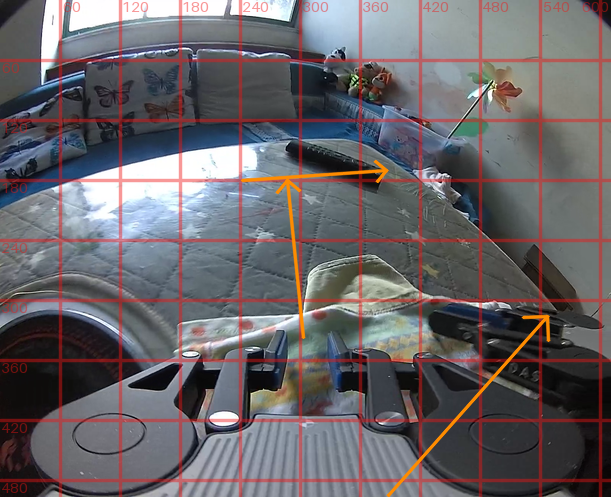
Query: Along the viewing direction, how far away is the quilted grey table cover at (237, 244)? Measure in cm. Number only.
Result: 26.6
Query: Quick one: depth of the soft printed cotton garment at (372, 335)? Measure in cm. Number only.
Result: 19.9
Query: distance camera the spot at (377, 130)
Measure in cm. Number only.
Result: 149.1
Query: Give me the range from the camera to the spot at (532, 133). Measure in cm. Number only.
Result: 93.2
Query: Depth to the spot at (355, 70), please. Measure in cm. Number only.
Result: 157.1
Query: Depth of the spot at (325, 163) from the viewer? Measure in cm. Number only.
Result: 43.0
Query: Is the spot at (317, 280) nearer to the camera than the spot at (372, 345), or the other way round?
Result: spot at (372, 345)
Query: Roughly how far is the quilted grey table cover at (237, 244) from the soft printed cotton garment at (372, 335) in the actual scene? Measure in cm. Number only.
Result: 15.1
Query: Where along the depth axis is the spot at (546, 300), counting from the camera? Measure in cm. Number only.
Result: 32.6
